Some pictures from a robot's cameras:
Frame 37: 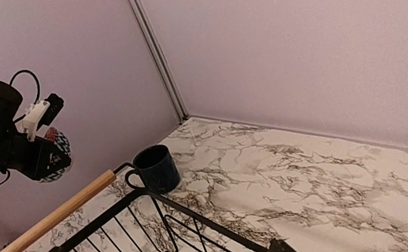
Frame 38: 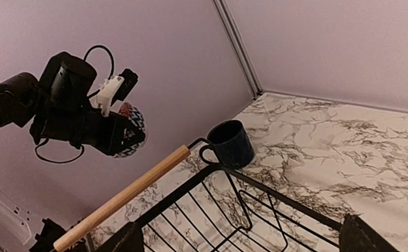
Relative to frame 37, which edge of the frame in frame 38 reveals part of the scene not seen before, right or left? Left.
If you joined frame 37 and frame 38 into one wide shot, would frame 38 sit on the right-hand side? No.
